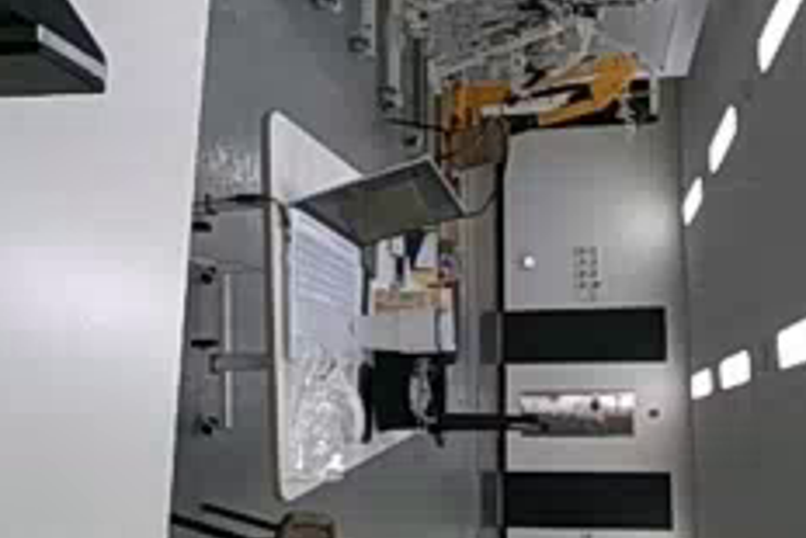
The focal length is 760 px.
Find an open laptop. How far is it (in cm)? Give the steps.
Pixel: (411, 203)
Edge pixels: (328, 223), (451, 184)
Apparent span = sqrt((451 - 328)**2 + (223 - 184)**2) = 129 px
True span ~ 21.7 cm
Depth = focal length * true span / apparent span = 760 * 21.7 / 129 = 127.8 cm
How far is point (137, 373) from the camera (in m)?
0.578
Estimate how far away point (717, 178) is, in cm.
785.6
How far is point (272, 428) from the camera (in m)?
1.117
